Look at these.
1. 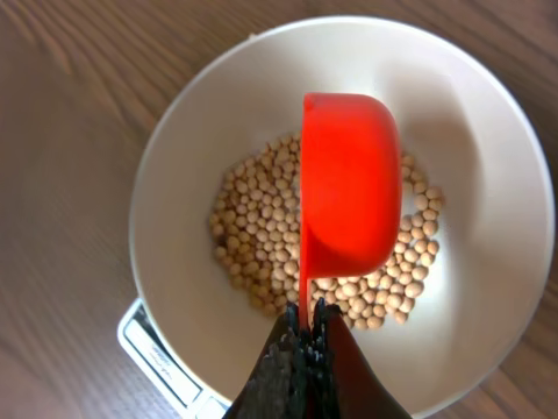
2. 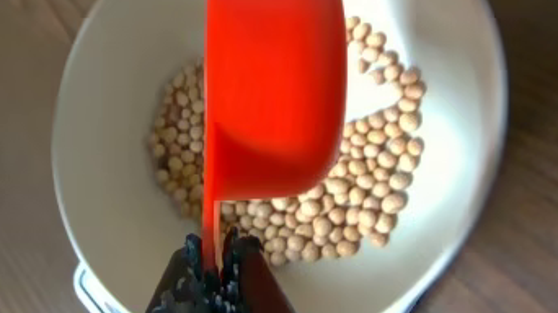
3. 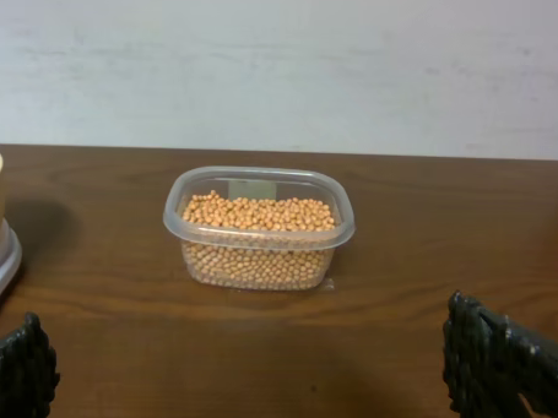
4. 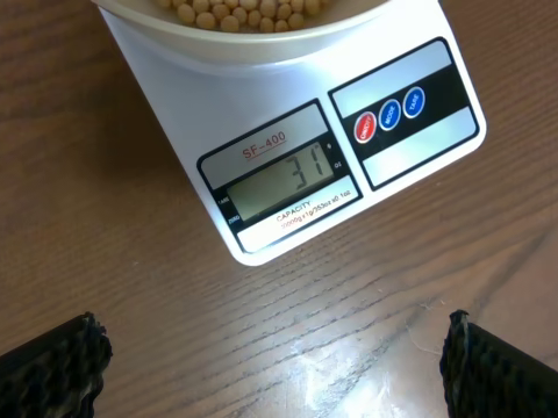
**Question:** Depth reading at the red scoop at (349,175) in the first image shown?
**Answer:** 94 mm

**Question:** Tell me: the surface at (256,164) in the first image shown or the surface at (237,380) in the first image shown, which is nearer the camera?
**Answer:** the surface at (237,380) in the first image shown

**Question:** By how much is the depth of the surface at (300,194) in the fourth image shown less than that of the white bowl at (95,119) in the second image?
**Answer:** 31 mm

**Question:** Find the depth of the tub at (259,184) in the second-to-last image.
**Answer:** 397 mm

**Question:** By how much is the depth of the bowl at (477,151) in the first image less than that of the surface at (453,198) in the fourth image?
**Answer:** 59 mm

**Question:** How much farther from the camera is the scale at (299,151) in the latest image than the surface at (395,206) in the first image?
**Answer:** 91 mm

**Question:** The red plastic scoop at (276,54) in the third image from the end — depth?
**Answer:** 94 mm

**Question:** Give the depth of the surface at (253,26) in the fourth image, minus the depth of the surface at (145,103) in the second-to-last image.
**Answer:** -405 mm

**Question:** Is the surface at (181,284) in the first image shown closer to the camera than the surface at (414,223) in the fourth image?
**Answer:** yes

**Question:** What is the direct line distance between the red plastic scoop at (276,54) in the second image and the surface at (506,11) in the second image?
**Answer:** 198 mm

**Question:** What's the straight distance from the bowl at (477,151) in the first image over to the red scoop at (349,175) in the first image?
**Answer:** 94 mm

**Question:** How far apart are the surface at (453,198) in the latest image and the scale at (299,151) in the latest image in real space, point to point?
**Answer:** 97 mm

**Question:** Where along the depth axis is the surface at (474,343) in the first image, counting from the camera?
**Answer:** 135 mm

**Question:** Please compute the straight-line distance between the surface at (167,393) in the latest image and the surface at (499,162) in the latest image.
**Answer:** 228 mm

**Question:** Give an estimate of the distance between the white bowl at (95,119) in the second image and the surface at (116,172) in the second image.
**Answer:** 25 mm

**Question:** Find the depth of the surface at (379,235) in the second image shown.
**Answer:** 215 mm

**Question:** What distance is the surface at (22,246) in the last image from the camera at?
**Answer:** 195 mm

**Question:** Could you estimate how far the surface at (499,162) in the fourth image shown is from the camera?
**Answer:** 219 mm

